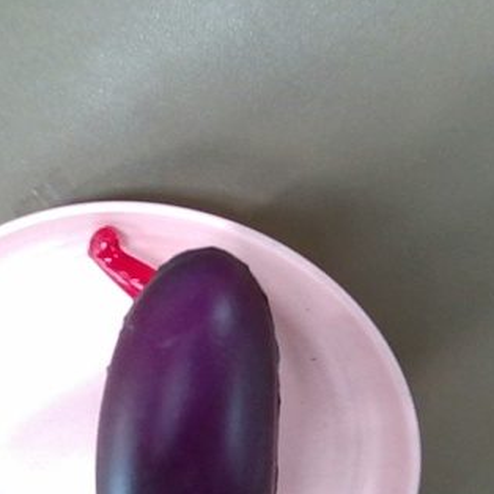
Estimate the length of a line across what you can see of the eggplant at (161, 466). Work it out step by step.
True size ≈ 3.8 cm
Edges: (96, 464), (275, 470)
Size in pixels = sqrt((275 - 96)^2 + (470 - 464)^2) = 179 px
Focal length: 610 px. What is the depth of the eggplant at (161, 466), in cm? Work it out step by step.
Distance = focal length * true size / size in pixels = 610 * 3.8 / 179 = 12.9 cm
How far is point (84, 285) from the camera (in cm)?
21.2
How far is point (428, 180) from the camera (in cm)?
20.8
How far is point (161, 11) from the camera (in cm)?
19.3
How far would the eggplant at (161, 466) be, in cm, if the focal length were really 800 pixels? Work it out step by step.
Distance = focal length * true size / size in pixels = 800 * 3.8 / 179 = 17.0 cm
